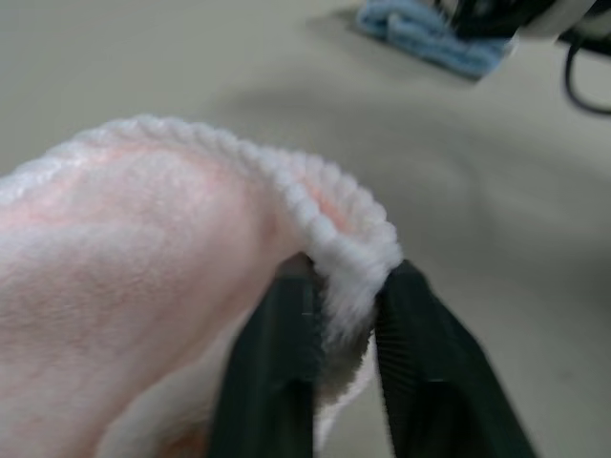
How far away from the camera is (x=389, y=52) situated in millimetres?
391

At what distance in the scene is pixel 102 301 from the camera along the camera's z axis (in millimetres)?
104

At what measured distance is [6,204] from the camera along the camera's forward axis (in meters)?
0.111

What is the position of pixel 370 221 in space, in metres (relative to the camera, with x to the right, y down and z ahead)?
(0.015, -0.002, 0.089)

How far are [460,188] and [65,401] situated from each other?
0.234 meters

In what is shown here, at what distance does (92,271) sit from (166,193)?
0.031 meters

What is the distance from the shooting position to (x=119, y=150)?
125 mm

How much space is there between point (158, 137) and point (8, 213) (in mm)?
50

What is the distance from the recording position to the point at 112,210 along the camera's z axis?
0.383ft

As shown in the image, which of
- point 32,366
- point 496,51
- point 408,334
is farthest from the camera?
point 496,51

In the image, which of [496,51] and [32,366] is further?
[496,51]

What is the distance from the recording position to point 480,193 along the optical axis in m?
0.246

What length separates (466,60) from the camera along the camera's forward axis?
0.361 m

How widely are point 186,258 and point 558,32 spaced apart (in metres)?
0.189

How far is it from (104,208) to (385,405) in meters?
0.099

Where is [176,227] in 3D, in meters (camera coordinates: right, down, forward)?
(-0.039, -0.001, 0.114)

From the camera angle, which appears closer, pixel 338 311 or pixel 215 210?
pixel 338 311

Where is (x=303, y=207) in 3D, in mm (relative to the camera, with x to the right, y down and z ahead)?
(-1, -6, 90)

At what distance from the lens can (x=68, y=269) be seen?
0.348 ft

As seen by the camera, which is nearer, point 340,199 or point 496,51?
point 340,199

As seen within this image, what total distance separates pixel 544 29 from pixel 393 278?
0.162 metres

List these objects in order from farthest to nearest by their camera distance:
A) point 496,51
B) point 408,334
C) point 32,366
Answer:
point 496,51 → point 32,366 → point 408,334

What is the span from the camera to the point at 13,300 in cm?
10.0
